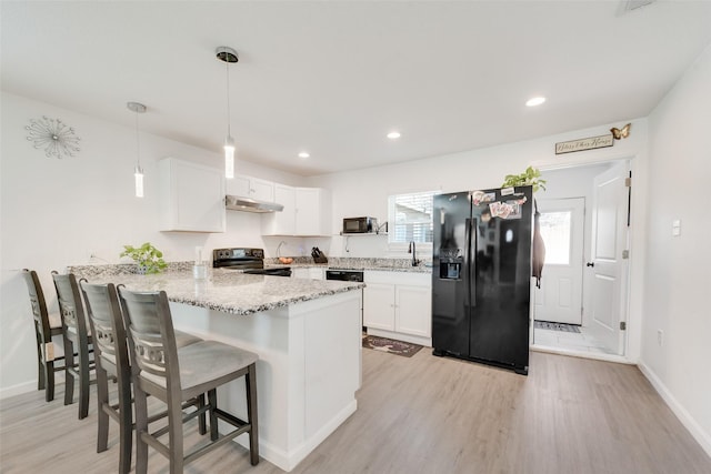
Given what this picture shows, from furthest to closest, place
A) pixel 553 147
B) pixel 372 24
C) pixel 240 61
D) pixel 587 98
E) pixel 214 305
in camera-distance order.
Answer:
1. pixel 553 147
2. pixel 587 98
3. pixel 240 61
4. pixel 372 24
5. pixel 214 305

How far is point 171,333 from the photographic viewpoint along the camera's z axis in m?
1.23

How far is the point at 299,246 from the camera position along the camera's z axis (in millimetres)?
5105

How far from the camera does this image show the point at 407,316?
355cm

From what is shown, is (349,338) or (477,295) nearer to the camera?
(349,338)

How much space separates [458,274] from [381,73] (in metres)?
2.07

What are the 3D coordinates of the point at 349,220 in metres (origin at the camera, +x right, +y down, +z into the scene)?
(-0.09, -0.25, 4.37)

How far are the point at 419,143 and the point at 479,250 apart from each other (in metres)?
1.47

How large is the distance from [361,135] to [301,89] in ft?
3.64

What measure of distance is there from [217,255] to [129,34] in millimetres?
2581

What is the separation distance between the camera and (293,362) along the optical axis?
5.13 ft

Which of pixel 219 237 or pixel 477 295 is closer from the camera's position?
pixel 477 295

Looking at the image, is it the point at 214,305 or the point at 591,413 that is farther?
the point at 591,413

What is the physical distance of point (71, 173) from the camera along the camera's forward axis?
2.62 meters

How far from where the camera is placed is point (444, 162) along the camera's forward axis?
12.9 ft

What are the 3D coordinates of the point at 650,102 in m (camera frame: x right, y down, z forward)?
(2.55, -1.16, 2.48)

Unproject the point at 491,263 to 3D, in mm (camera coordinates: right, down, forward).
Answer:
(1353, 265, 2861)

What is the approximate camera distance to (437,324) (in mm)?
3195

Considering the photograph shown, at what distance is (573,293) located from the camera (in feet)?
14.2

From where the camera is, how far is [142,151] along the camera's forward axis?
122 inches

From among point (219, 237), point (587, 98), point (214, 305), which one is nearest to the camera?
point (214, 305)

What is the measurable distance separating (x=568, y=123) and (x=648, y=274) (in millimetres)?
1618

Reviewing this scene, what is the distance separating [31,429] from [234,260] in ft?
7.59
